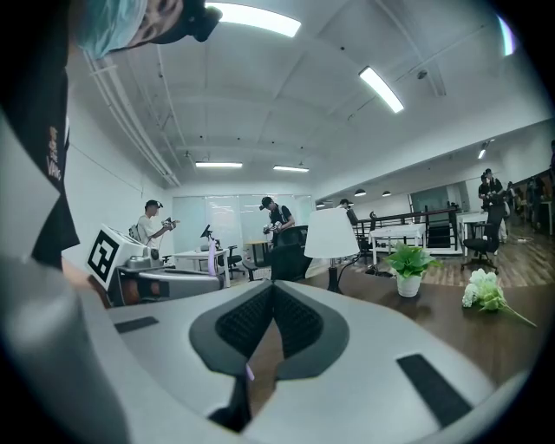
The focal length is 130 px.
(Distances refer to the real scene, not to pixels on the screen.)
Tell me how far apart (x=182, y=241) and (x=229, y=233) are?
1.54 meters

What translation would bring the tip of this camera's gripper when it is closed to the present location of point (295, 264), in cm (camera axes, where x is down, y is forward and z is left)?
(32.0, 95.9, -15.8)

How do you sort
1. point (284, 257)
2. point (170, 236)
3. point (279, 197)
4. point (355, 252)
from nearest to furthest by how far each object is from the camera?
point (355, 252) < point (284, 257) < point (170, 236) < point (279, 197)

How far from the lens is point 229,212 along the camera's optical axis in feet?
14.09

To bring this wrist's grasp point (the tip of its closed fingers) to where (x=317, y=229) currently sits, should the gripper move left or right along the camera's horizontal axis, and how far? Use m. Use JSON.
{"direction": "right", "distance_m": 0.153}

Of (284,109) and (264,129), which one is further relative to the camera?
(264,129)

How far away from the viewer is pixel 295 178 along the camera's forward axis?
5372 millimetres

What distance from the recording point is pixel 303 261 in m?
1.11

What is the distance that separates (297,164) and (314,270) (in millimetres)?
4042

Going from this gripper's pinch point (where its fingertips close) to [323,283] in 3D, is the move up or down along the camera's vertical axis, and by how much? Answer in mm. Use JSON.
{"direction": "down", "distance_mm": 300}

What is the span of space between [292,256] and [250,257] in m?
3.61

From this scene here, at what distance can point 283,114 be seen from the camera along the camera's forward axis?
105.95 inches

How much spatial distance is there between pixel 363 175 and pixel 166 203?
622.9 centimetres

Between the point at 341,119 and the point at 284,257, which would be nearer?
the point at 284,257

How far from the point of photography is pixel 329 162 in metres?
4.50

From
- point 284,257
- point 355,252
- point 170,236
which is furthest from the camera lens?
point 170,236

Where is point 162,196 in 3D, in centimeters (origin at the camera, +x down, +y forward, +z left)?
(-74.6, 336.1, 365.5)

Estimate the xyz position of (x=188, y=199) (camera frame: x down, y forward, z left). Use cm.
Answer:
(-65.7, 381.9, 292.3)

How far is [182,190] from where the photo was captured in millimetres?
3754

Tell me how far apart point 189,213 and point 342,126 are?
210.87 inches

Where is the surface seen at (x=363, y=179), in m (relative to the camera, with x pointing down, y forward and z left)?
(-1.183, 3.390, -2.561)

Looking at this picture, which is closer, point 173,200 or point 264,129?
point 264,129

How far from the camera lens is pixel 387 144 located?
254.2 centimetres

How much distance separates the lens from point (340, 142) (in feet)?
12.59

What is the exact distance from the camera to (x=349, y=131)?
3193 mm

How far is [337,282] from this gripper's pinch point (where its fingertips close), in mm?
494

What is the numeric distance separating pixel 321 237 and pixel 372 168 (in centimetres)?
394.2
